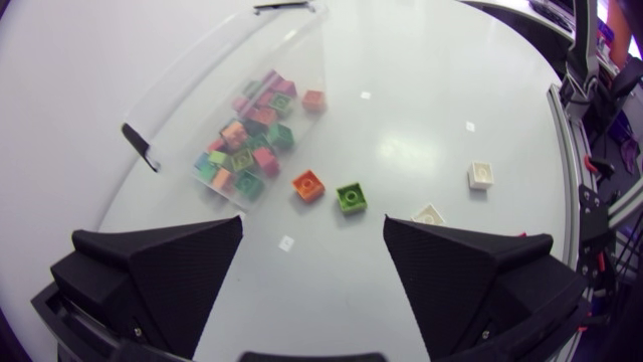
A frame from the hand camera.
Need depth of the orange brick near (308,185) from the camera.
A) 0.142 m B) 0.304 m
B
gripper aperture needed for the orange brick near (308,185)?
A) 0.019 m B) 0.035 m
B
